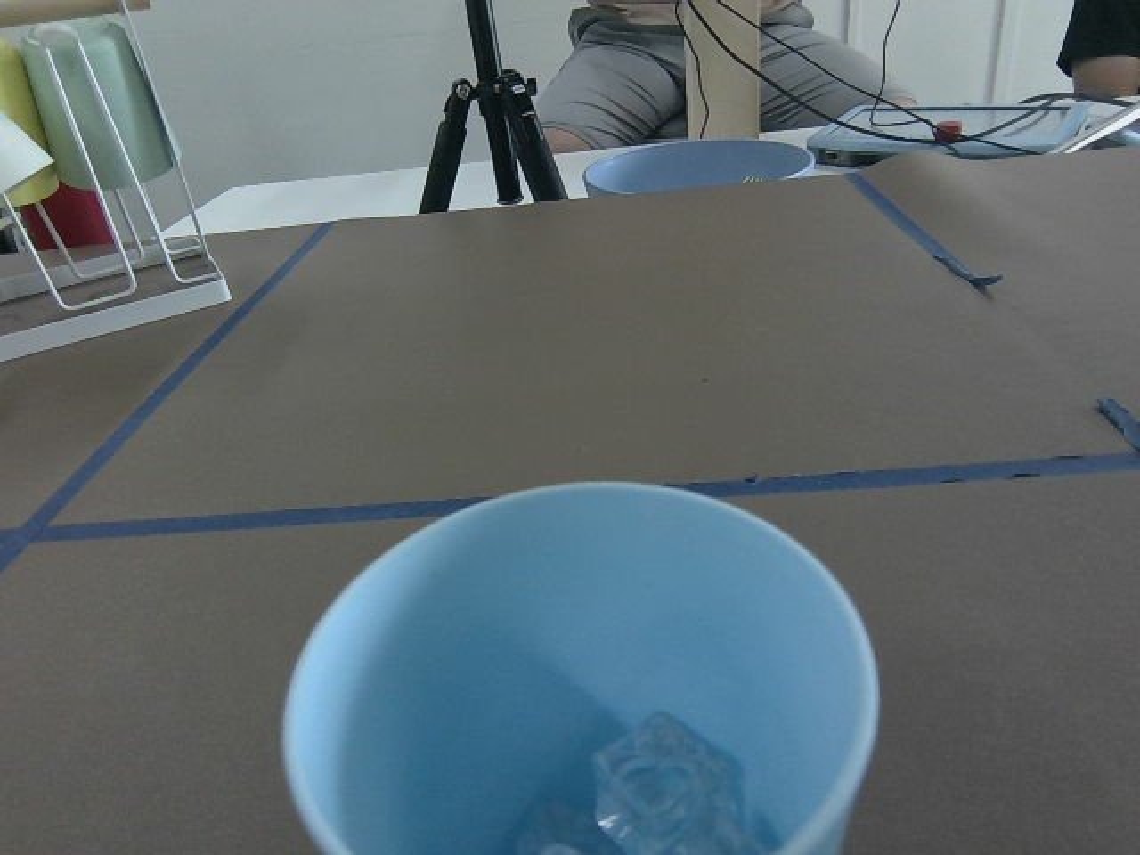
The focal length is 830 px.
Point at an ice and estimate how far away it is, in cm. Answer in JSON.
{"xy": [667, 784], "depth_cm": 14.5}
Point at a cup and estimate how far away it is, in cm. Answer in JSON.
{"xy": [512, 640], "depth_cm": 14.8}
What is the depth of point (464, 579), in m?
0.14
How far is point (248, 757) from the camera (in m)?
0.21
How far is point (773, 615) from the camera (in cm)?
13.2
